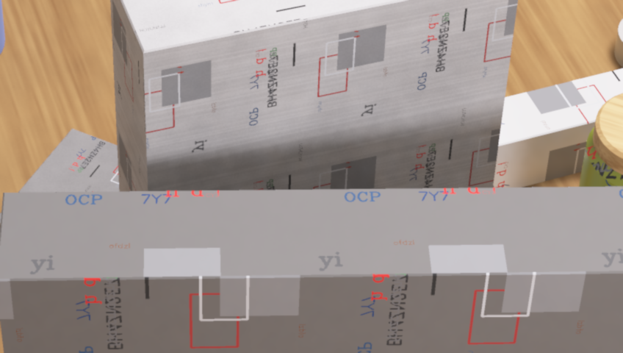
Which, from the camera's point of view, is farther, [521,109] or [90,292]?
[521,109]

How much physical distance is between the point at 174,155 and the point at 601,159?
0.817ft

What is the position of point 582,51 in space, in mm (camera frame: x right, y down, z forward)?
(181, -83, 1374)

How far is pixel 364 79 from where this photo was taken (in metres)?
1.019

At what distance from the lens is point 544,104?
4.172 ft

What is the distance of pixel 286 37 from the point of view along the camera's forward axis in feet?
3.221

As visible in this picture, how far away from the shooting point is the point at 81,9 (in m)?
1.387

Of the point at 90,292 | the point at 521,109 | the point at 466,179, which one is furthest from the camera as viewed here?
the point at 521,109

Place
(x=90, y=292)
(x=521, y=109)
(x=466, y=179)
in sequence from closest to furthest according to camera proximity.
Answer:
(x=90, y=292)
(x=466, y=179)
(x=521, y=109)

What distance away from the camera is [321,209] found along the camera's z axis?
3.185 ft

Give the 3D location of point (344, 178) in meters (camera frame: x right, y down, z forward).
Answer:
(0.017, 0.001, 1.064)

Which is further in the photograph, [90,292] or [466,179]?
[466,179]

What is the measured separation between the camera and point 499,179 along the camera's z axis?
1267 millimetres

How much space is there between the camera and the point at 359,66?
1.012 meters

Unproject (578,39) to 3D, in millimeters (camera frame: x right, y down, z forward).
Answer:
(179, -92, 1383)

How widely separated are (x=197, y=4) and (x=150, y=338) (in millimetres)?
160

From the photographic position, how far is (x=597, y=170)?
111.9 cm

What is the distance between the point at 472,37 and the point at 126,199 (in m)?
0.192

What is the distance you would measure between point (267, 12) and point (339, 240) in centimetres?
11.5

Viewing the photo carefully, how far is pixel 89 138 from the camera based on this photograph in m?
1.259

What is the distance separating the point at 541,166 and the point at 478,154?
195mm

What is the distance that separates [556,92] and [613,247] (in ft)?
1.088
